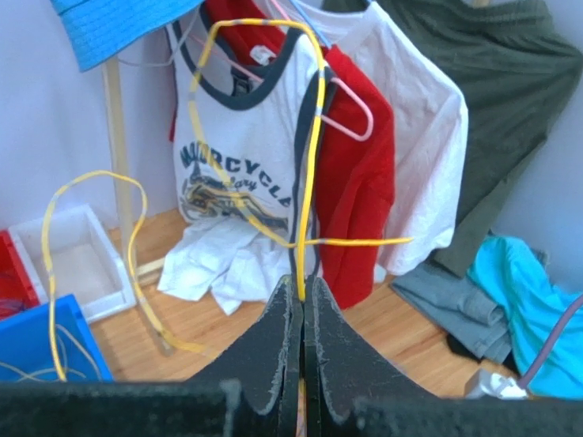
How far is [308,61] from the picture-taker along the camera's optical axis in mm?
481

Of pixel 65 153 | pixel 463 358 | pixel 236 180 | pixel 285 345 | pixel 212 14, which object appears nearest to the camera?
pixel 285 345

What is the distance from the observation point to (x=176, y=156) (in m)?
0.773

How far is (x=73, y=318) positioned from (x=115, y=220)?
26.6 centimetres

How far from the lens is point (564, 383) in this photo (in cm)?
73.2

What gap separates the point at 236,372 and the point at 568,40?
82.0 cm

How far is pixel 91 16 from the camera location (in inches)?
17.22

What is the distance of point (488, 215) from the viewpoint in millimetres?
838

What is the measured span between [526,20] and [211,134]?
1.542 feet

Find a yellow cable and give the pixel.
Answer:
(311, 149)

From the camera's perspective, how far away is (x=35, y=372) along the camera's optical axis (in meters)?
0.695

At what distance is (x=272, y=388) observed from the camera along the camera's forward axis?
0.235 ft

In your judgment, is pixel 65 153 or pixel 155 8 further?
pixel 65 153

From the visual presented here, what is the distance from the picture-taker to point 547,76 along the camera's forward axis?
72.9 cm

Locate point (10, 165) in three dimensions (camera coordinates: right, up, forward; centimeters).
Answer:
(-38.7, 7.3, 71.6)

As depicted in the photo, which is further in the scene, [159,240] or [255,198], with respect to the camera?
[159,240]

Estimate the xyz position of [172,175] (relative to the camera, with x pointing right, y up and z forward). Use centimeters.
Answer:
(-20.7, 7.5, 90.2)

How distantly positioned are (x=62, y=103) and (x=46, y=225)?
0.200 m
